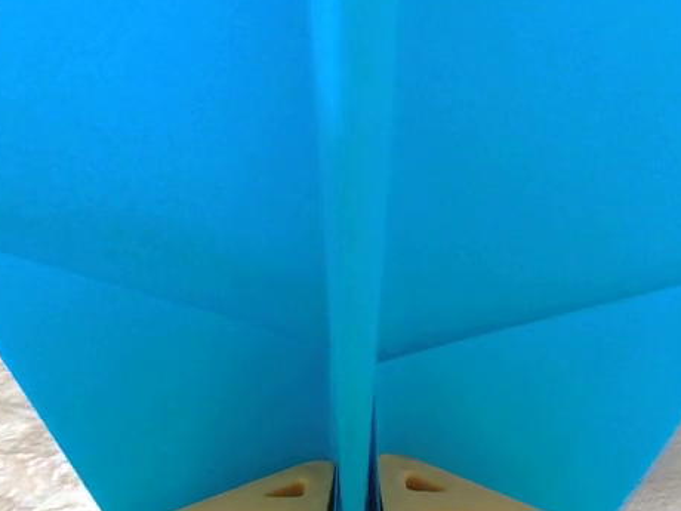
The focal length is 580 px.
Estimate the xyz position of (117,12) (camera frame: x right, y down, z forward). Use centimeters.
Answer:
(-3.4, -3.7, 9.1)

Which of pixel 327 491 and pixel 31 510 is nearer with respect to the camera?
pixel 327 491

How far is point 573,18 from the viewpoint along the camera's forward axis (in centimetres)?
8.3

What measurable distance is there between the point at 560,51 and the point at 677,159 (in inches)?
0.90

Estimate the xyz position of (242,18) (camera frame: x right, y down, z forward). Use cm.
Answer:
(-1.5, -3.5, 8.8)

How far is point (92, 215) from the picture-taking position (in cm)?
9.5

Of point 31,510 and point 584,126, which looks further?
point 31,510

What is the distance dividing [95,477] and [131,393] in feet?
0.055

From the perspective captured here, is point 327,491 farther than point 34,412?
No

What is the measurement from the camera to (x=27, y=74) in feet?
0.312

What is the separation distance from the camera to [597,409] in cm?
8.6

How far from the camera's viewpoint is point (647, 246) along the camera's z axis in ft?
0.277

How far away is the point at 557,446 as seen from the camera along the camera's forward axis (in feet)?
0.285

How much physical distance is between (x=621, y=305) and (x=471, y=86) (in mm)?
39

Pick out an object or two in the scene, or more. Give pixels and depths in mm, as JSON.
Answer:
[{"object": "bright teal paper plane", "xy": [181, 188], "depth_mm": 92}]

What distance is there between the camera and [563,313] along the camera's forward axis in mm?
86

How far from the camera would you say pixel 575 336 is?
86 millimetres
